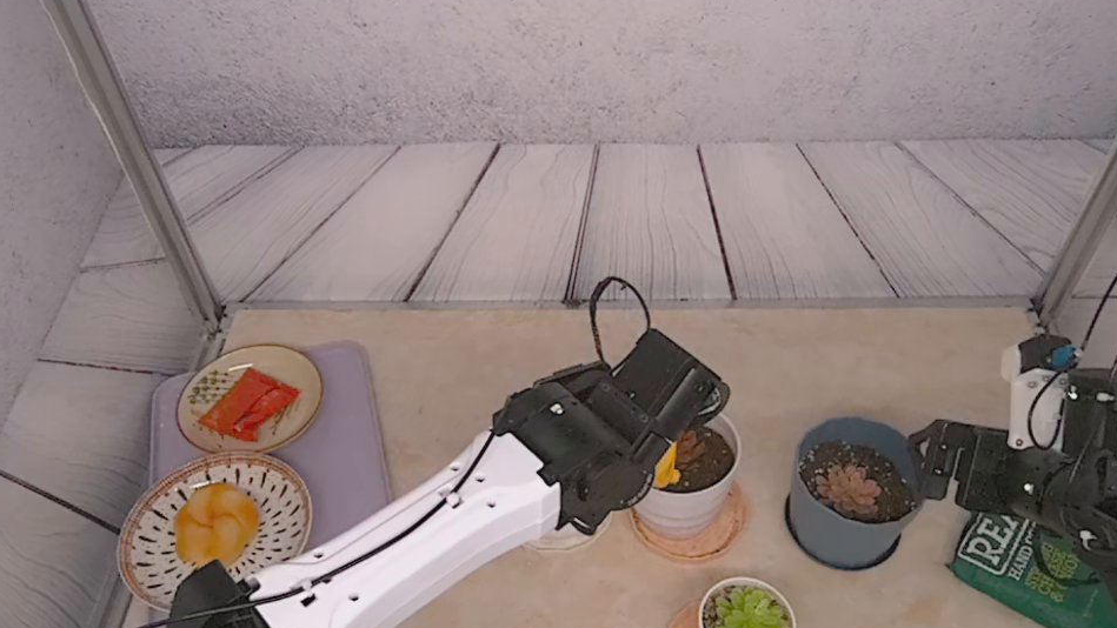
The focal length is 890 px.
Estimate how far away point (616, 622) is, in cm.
93.5
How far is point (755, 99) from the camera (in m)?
1.036
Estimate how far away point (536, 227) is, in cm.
116.6
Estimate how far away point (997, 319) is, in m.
1.231
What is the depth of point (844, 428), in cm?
95.1
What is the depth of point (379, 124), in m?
1.059
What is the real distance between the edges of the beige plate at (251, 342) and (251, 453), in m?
0.151
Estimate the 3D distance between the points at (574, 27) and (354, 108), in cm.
27.7
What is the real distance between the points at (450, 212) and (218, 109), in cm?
29.6
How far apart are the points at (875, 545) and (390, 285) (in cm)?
72.4
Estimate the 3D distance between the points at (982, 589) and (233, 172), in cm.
99.7
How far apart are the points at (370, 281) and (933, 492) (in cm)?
81.7
